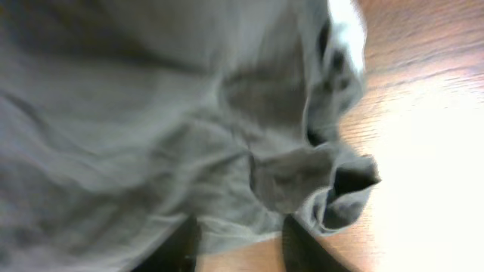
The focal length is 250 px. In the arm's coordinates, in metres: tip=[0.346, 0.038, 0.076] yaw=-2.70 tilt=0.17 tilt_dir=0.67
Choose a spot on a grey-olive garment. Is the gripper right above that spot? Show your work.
Grey-olive garment: pixel (177, 99)
Going straight down, the gripper lands at: (258, 141)
Error right in the image ≈ -0.055 m
Error up in the image ≈ 0.021 m
Image right, in the arm's axes = (cos(yaw), sin(yaw)) = (cos(-2.70), sin(-2.70)) = (-0.904, -0.427)
Image up, in the arm's axes = (-sin(yaw), cos(yaw)) = (0.427, -0.904)
Move = error right * image right + error up * image up = -0.055 * (-0.904, -0.427) + 0.021 * (0.427, -0.904) = (0.059, 0.005) m
Goal = tip + move = (0.346, 0.038) + (0.059, 0.005) = (0.405, 0.043) m
Distance to move = sqrt(0.059^2 + 0.005^2) = 0.059 m
Lined up (within 0.02 m)? 0.059 >= 0.02, so no
